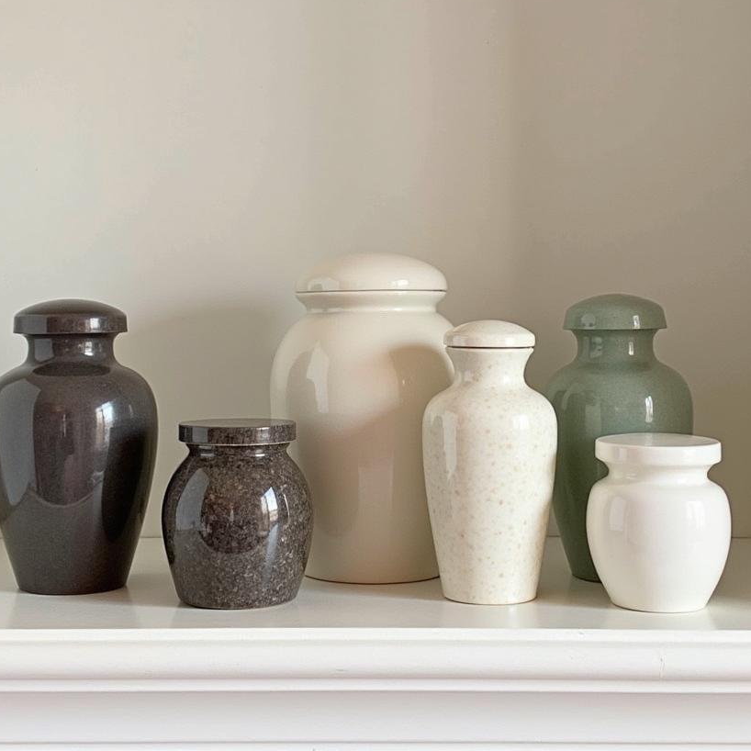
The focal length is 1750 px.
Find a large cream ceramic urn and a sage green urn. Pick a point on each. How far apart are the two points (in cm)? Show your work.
Large cream ceramic urn: pixel (364, 411), depth: about 143.4 cm
Sage green urn: pixel (609, 401), depth: about 144.7 cm
Difference in the image plane: about 20.3 cm
Depth difference = 144.7 - 143.4 = 1.3 cm
Total distance = sqrt(difference in the image plane^2 + depth difference^2) = sqrt(20.3^2 + 1.3^2) = 20.3 cm
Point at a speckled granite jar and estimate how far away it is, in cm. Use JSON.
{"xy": [238, 514], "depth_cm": 133.0}
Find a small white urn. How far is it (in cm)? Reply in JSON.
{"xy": [490, 467], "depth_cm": 135.1}
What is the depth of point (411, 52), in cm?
167.0
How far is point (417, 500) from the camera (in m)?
1.448
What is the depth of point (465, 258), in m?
1.666
